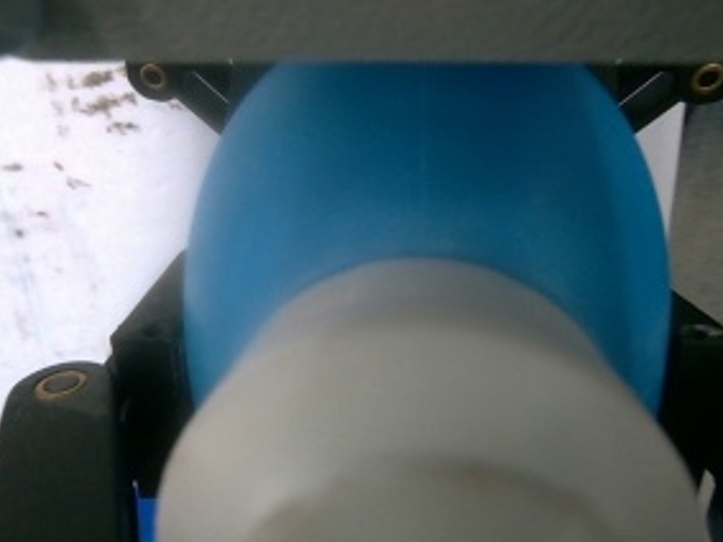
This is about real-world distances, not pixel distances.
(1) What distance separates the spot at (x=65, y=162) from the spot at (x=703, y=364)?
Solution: Measured in 3D, the distance from the spot at (x=65, y=162) to the spot at (x=703, y=364) is 253 mm.
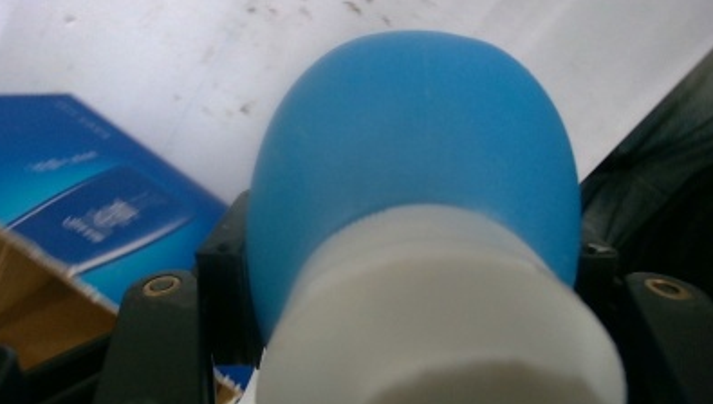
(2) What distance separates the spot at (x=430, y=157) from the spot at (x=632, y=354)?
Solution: Measured in 3D, the distance from the spot at (x=430, y=157) to the spot at (x=632, y=354) is 54 mm.
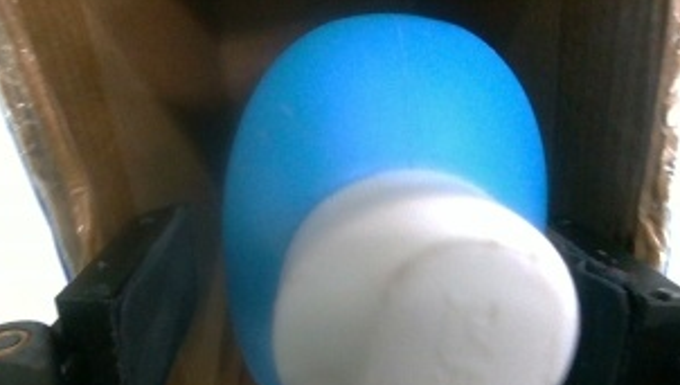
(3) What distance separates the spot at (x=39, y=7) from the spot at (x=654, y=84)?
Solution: Measured in 3D, the distance from the spot at (x=39, y=7) to the spot at (x=654, y=84) is 96 mm.
